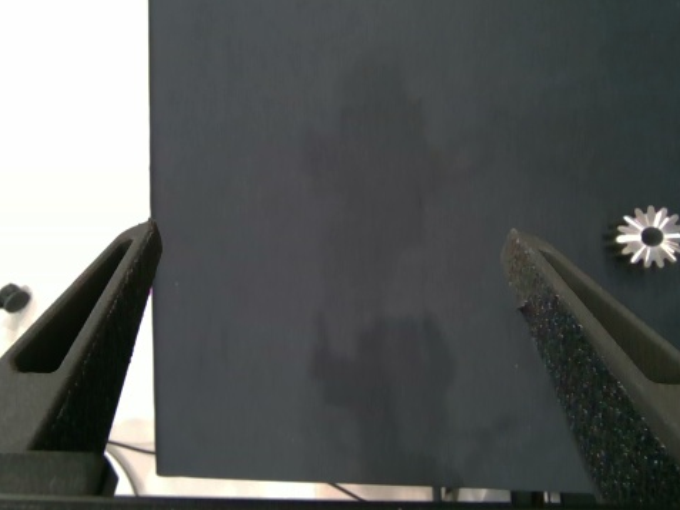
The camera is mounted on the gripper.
**Find the larger gear. Give the pixel, then the depth in cm. If something is missing from the image, reply n/a.**
(652, 237), 40 cm

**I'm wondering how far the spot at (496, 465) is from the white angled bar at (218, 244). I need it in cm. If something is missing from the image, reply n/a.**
n/a

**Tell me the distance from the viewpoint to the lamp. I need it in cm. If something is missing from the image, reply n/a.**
n/a

